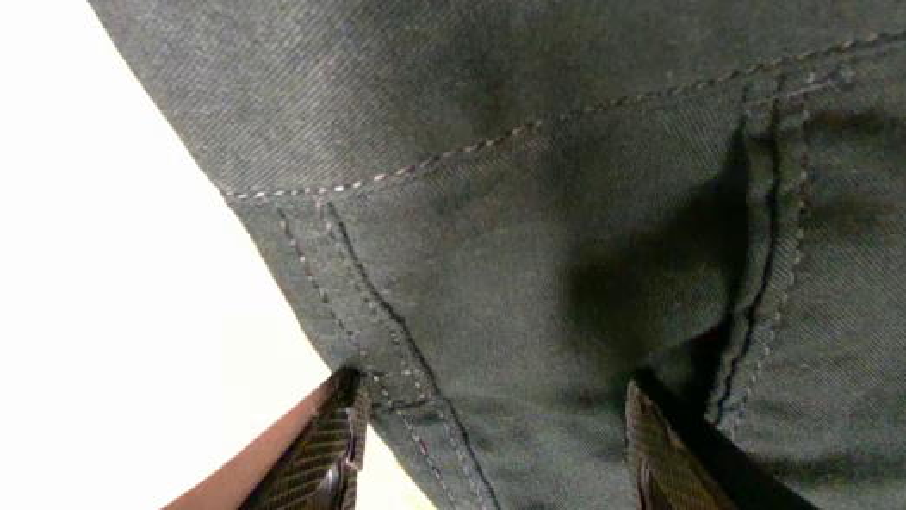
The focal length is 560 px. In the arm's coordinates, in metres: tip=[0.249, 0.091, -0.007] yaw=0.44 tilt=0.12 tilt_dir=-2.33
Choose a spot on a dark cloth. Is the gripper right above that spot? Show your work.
Dark cloth: pixel (614, 133)
Where the gripper would land: (497, 376)
Error right in the picture ≈ 0.016 m
Error up in the picture ≈ 0.046 m
Picture right, in the arm's axes = (cos(yaw), sin(yaw)) = (cos(0.44), sin(0.44)) = (0.905, 0.426)
Picture up, in the arm's axes = (-sin(yaw), cos(yaw)) = (-0.426, 0.905)
Move = error right · picture right + error up · picture up = 0.016 · (0.905, 0.426) + 0.046 · (-0.426, 0.905) = (-0.005, 0.048) m
Target = tip + move = (0.249, 0.091) + (-0.005, 0.048) = (0.244, 0.139) m
Length of the move = √((-0.005)² + 0.048²) = 0.048 m
Lined up (within 0.02 m)? 0.048 ≥ 0.02, so no
